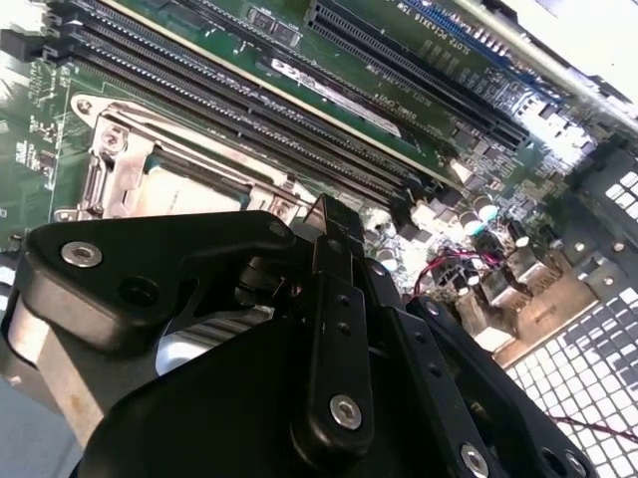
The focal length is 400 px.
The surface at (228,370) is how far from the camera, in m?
Looks like 0.069 m.
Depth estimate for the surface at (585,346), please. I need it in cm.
16.1 cm.
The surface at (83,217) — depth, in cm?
It's roughly 16.9 cm from the lens.
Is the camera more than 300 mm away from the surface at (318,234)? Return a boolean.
False
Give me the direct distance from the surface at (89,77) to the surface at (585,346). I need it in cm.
Roughly 21.7 cm.
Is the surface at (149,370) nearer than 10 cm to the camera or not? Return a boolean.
True
